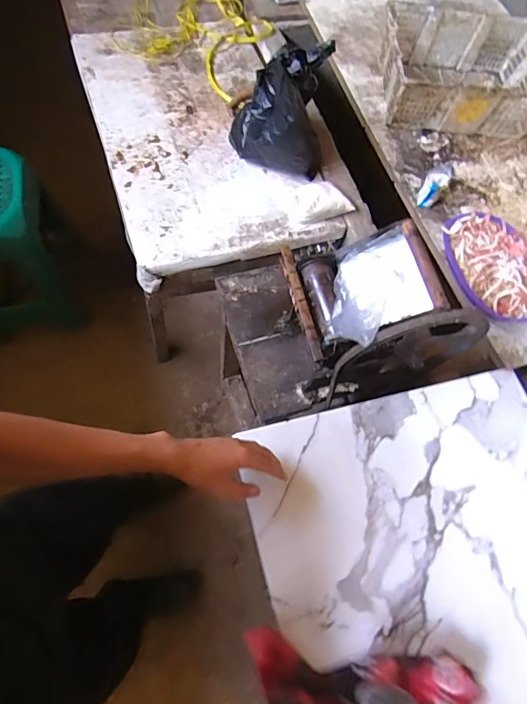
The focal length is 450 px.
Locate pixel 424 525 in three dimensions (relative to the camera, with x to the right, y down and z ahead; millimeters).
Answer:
(231, 248, 644)

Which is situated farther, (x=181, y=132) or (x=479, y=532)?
(x=181, y=132)

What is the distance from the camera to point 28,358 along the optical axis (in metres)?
1.478

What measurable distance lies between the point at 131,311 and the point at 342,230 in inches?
32.82

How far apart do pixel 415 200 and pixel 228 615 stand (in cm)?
130.3

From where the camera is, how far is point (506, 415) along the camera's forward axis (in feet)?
2.408

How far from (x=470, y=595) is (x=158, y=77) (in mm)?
1461

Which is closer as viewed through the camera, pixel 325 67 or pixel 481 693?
pixel 481 693

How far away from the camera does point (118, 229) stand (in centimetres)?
166.6

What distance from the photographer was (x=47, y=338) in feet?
4.956

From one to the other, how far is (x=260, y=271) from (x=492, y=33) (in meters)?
1.119

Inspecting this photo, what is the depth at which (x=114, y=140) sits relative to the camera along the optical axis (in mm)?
1175

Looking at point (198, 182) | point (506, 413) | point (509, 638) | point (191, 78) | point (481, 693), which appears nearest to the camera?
point (481, 693)

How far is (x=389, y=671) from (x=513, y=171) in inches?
51.81

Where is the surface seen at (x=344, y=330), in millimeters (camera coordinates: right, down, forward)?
(124, -34, 680)

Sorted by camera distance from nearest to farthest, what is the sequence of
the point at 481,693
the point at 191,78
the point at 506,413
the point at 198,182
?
the point at 481,693, the point at 506,413, the point at 198,182, the point at 191,78

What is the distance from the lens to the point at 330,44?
105.1 cm

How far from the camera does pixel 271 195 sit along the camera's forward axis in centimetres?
113.9

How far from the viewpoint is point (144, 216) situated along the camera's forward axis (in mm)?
1080

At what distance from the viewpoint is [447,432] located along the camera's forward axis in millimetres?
709

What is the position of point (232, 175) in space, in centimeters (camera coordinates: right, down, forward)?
(-8.4, -47.7, 118.9)

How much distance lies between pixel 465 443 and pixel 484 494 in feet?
0.256

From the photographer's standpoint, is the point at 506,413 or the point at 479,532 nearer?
the point at 479,532
